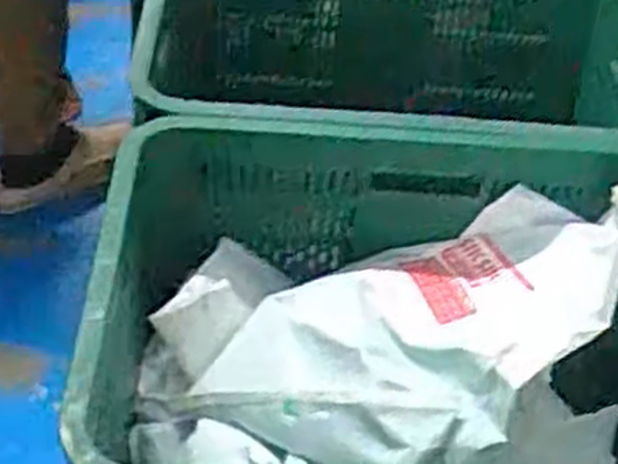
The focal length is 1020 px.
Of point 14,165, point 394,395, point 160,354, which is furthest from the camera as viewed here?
point 14,165

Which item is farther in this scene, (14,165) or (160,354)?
(14,165)

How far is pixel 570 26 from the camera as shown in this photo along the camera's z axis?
1.231 m

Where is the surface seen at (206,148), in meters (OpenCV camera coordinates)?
(-0.086, -0.071, 0.860)

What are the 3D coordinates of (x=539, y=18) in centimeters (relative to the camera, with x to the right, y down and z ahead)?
(28.4, -26.3, 123.1)

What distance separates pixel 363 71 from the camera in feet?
4.284

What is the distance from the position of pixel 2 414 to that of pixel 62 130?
22.71 inches

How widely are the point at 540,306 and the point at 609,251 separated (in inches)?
2.84

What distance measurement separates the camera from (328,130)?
88.2cm

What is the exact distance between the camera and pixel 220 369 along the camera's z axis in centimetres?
84.3

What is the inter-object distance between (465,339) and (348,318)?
3.92 inches

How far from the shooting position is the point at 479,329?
2.781 ft

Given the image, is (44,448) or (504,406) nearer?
(504,406)

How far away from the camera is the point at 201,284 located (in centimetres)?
88.4

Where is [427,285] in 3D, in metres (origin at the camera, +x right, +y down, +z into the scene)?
(0.104, 0.047, 0.890)

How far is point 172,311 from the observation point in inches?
34.12

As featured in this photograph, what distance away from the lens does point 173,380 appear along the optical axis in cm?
88.1

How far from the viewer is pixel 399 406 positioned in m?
0.778

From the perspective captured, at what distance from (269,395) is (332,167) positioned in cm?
21.1

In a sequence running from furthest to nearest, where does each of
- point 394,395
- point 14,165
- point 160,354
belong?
point 14,165
point 160,354
point 394,395

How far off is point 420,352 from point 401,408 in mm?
70

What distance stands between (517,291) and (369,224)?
0.492 feet

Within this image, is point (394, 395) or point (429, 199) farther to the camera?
point (429, 199)
